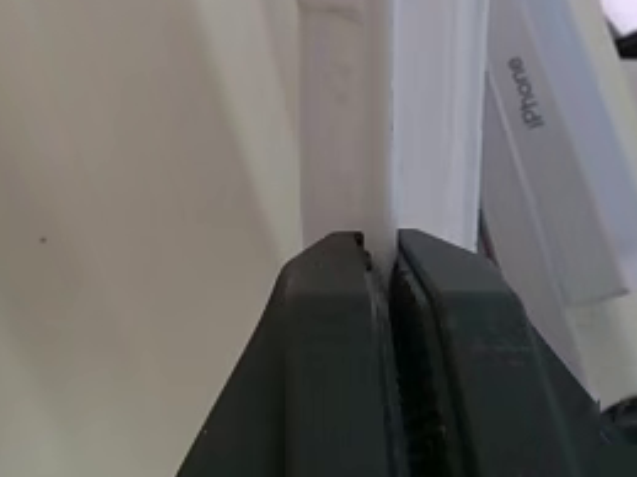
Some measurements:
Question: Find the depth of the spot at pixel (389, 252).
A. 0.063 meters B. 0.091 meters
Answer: B

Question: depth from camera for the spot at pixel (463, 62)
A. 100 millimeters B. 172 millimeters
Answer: A

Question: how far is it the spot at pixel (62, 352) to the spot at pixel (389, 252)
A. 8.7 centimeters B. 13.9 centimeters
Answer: A

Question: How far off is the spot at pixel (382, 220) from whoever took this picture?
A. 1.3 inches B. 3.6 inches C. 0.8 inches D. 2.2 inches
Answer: B

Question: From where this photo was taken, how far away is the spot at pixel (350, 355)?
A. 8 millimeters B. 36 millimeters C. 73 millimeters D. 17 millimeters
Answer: C

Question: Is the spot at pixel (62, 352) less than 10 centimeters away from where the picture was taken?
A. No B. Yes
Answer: A

